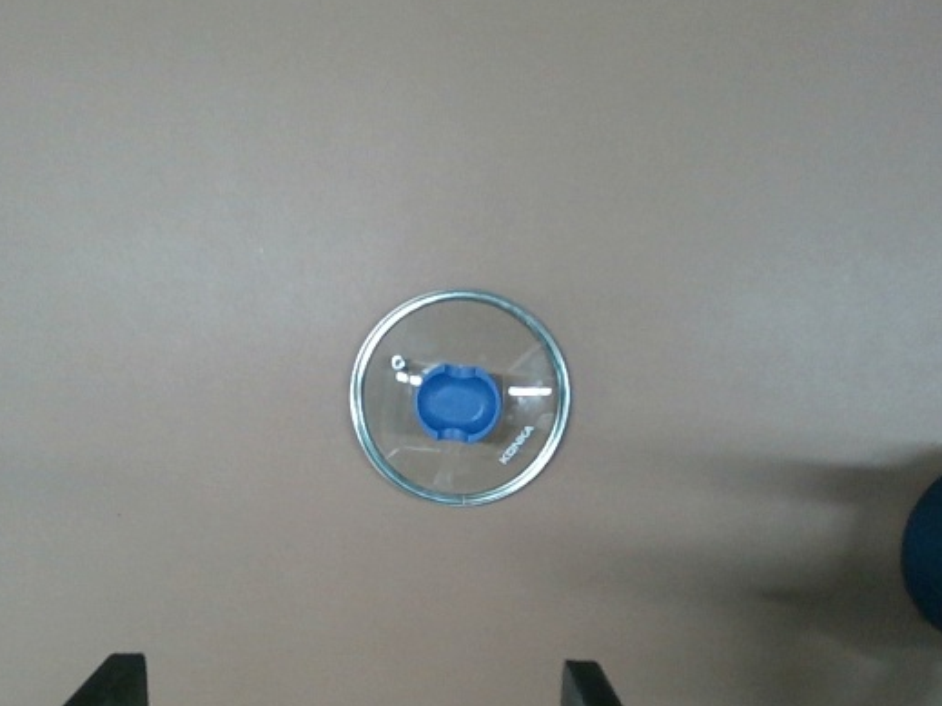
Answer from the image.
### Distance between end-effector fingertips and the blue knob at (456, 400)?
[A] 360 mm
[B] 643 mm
[A]

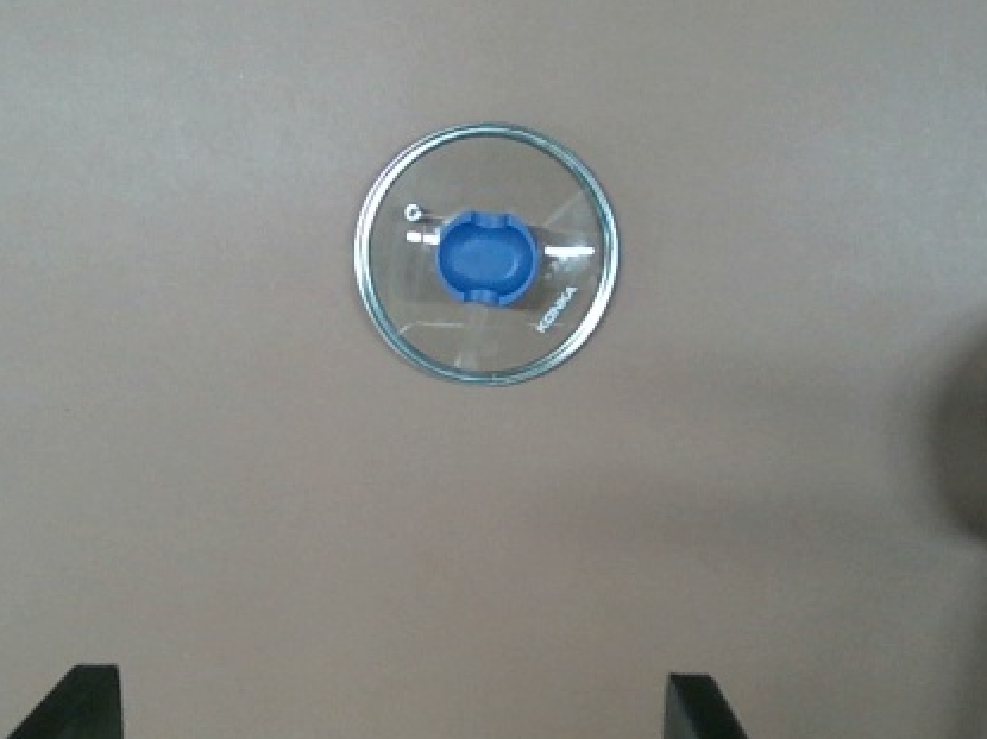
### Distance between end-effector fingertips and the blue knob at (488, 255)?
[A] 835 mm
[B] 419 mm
[B]

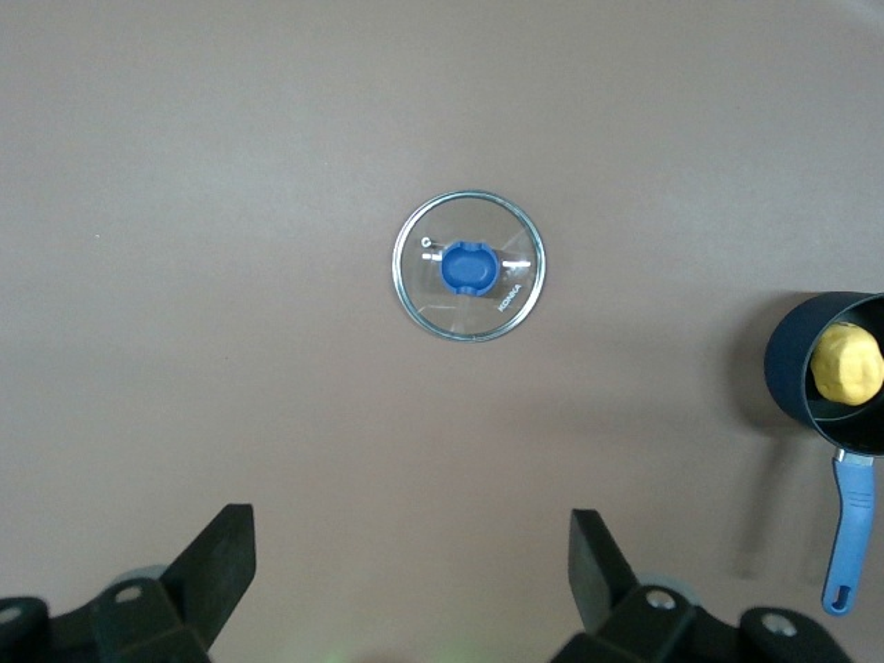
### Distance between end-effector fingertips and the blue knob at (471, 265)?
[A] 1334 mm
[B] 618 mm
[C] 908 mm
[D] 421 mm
[D]

